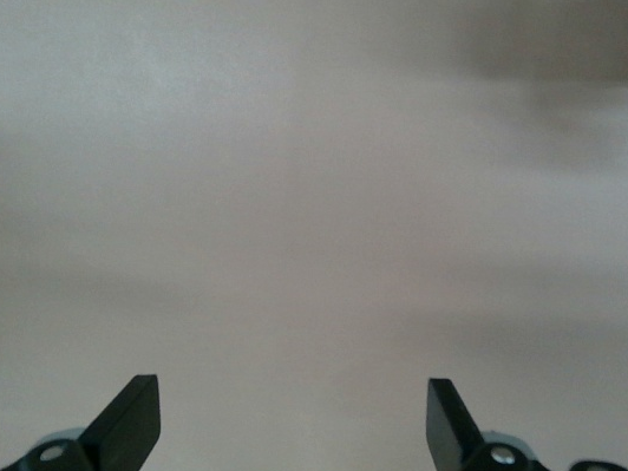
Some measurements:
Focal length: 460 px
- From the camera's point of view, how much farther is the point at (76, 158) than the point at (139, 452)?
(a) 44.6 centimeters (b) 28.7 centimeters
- (a)
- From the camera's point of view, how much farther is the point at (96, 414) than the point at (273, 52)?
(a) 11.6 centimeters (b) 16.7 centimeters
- (a)
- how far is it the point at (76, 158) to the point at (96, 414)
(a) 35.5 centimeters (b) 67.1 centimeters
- (a)
